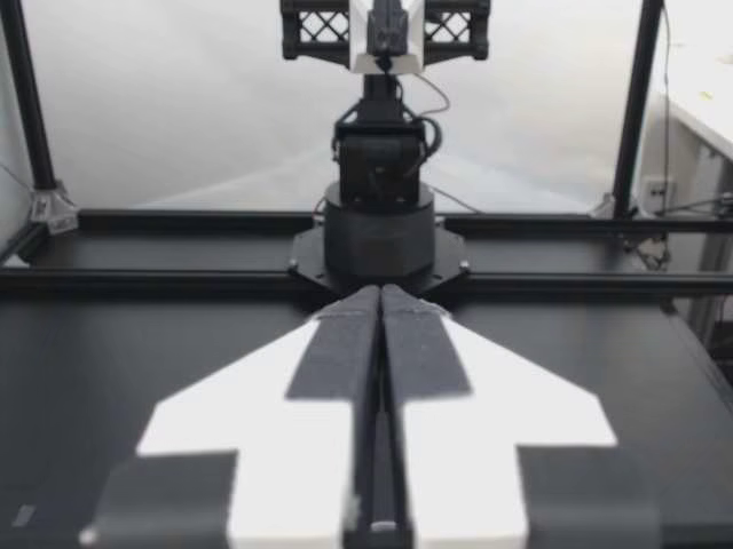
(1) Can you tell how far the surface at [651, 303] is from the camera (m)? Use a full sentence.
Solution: The range from the camera to the surface at [651, 303] is 0.77 m.
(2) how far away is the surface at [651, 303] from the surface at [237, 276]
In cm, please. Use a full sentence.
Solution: The real-world distance between the surface at [237, 276] and the surface at [651, 303] is approximately 44 cm.
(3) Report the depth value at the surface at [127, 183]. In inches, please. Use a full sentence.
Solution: In this image, the depth of the surface at [127, 183] is roughly 42 in.
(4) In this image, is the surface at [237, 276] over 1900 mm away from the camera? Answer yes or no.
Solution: no
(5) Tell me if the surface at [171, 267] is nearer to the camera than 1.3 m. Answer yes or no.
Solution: yes
